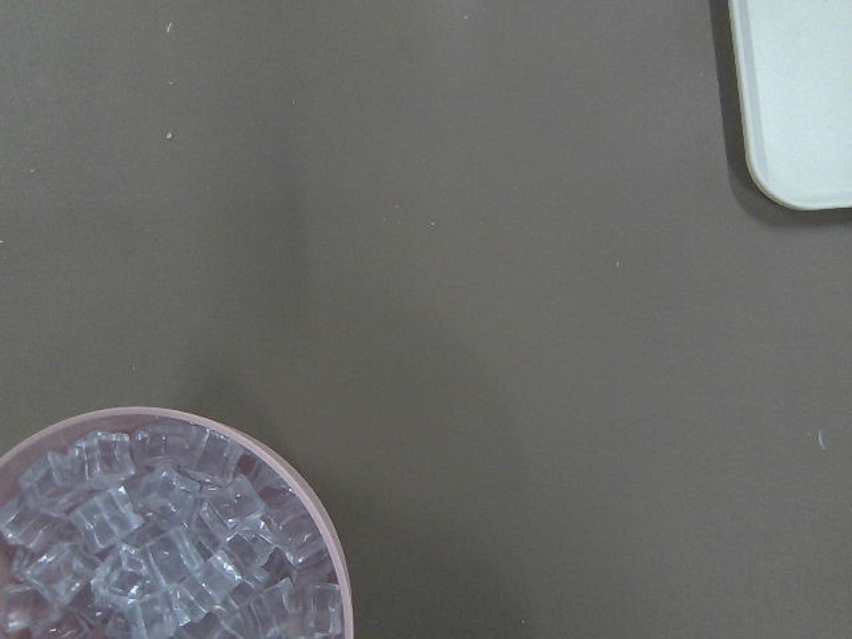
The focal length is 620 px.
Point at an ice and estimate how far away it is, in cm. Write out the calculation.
Position in the image: (104, 518)
Opposite edges: (82, 533), (130, 504)
Apparent span = √((130 − 82)² + (533 − 504)²) = 56 px
Real span ≈ 2.7 cm
Depth = focal length × real span / apparent span = 620 × 2.7 / 56 = 29.9 cm
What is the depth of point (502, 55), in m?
0.38
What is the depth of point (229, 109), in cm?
39.0
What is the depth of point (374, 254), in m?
0.38
